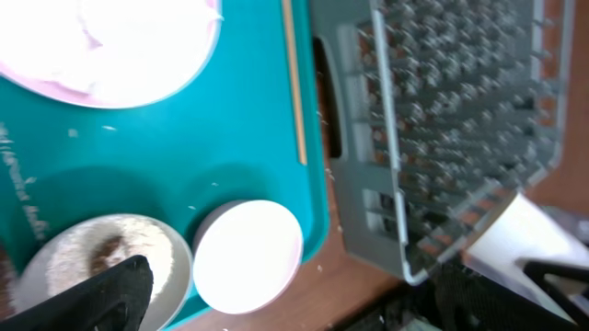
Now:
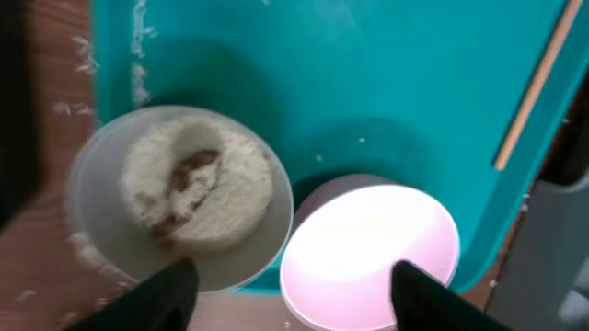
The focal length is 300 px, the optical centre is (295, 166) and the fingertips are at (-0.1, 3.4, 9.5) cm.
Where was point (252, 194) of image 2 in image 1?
[157, 252]
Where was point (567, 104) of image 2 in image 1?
[314, 99]
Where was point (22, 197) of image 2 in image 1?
out of view
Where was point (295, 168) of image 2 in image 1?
[179, 220]
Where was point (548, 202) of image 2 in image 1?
[339, 170]
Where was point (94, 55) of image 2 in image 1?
out of view
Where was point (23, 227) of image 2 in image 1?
out of view
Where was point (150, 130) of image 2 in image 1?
[59, 246]
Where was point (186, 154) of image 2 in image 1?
[95, 249]
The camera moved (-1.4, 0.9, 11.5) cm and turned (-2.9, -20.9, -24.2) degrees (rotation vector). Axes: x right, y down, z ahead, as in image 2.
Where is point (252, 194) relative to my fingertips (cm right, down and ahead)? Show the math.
Match in image 1: (157, 252)
Lens distortion: small
Corrected for the turn = (157, 252) rotated by (2.9, 20.9, 24.2) degrees = (256, 193)
Shift in x = 256 − 252 = 4 px, too small to triangulate
Estimated depth ≈ 20.8 cm
Right of the camera = (x − centre x) × depth / focal length = (252 − 295) × 20.8 / 300 = -3.0 cm
Down from the camera = (y − centre y) × depth / focal length = (194 − 166) × 20.8 / 300 = 1.9 cm
Offset = (right, down, depth) − fingertips = (-3.0, 1.9, 20.8) − (-0.1, 3.4, 9.5) = (-2.9, -1.5, 11.3) cm
Between the fingers? no
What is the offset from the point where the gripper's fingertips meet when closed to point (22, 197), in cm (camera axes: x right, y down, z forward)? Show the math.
Match in image 1: out of view, so can't triangulate
Estimated depth ≈ 18.4 cm
Right of the camera ≈ -17.0 cm
Down from the camera ≈ 1.9 cm
Offset = (right, down, depth) − fingertips = (-17.0, 1.9, 18.4) − (-0.1, 3.4, 9.5) = (-16.9, -1.5, 8.9) cm
Between the fingers? no
